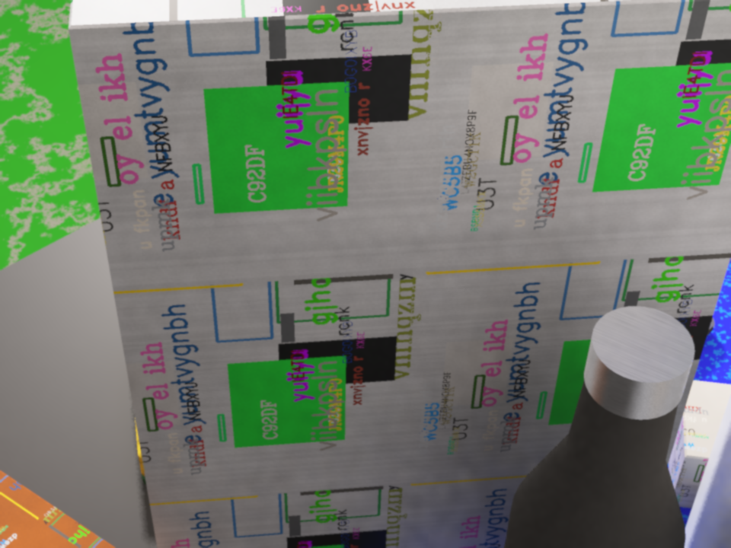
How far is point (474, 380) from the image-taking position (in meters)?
0.493

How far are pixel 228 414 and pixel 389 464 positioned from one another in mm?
73

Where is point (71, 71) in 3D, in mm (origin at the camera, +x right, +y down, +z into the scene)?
(-472, -324, 2111)

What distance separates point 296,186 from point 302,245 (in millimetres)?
26

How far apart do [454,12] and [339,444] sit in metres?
0.200

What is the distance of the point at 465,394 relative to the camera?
49.8 cm

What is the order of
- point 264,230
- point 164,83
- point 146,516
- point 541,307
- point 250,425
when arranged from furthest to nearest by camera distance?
point 146,516 → point 250,425 → point 541,307 → point 264,230 → point 164,83

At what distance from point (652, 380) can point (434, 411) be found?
14.0 centimetres

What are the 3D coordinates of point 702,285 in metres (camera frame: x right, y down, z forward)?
(0.120, 0.004, 0.468)

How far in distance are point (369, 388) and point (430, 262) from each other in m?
0.067

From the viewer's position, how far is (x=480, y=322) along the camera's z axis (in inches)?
18.49

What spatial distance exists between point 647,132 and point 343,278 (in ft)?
0.365

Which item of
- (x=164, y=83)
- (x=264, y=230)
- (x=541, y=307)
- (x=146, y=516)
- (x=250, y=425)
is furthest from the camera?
(x=146, y=516)

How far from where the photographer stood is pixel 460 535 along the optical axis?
1.859 feet

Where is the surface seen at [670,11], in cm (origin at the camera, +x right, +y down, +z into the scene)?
(8.8, -7.6, 38.2)

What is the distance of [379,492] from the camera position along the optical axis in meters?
0.538

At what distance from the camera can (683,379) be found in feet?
1.257

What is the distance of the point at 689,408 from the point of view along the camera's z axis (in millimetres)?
616

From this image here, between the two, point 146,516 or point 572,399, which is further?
point 146,516

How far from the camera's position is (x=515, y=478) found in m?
0.541

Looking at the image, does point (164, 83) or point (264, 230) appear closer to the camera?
point (164, 83)

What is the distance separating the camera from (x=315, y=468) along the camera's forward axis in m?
0.522

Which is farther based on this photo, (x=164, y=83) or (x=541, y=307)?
(x=541, y=307)
